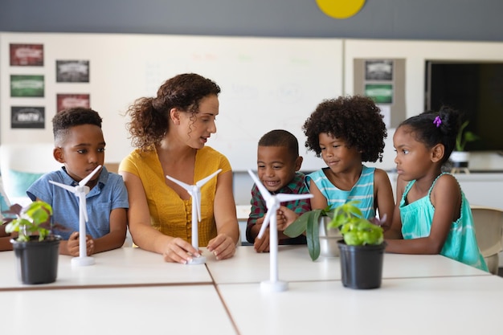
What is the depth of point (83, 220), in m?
1.61
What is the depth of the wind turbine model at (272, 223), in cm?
134.0
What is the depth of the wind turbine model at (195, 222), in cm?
164.8
